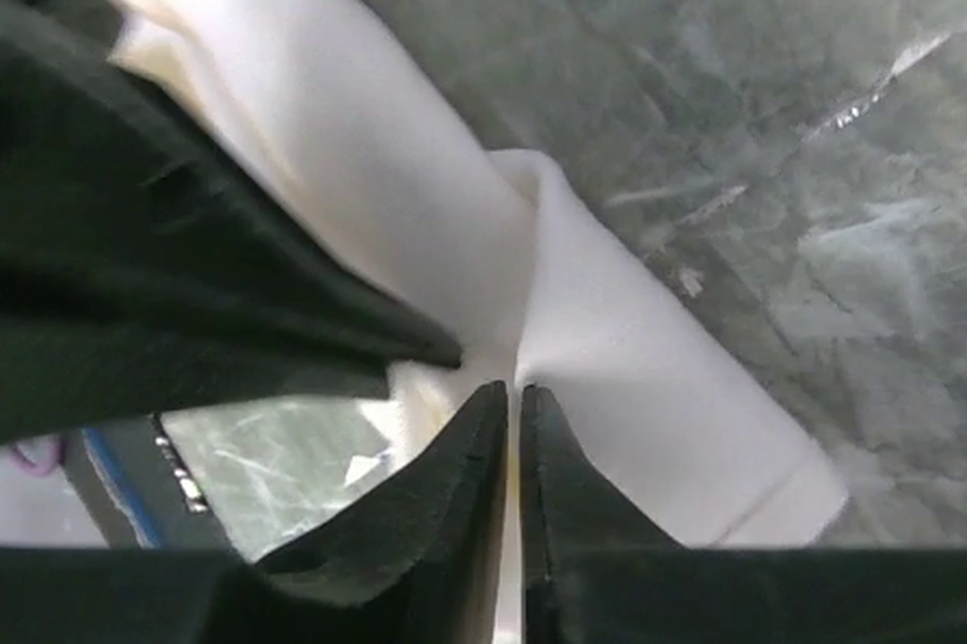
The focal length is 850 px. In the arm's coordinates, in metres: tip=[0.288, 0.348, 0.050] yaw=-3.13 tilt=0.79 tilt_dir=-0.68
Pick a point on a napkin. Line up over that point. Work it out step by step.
Napkin: pixel (645, 361)
Where the gripper would land: (564, 375)
Gap right in the image ≈ 0.012 m
Gap up in the image ≈ 0.002 m
Image right, in the arm's axes = (cos(yaw), sin(yaw)) = (cos(-3.13), sin(-3.13)) = (-1.000, -0.012)
Image up, in the arm's axes = (-sin(yaw), cos(yaw)) = (0.012, -1.000)
Move = gap right * image right + gap up * image up = 0.012 * (-1.000, -0.012) + 0.002 * (0.012, -1.000) = (-0.012, -0.002) m
Target = tip + move = (0.288, 0.348) + (-0.012, -0.002) = (0.276, 0.346) m
Length of the move = sqrt((-0.012)^2 + (-0.002)^2) = 0.012 m
Already lined up (within 0.02 m)? 0.012 < 0.02, so yes
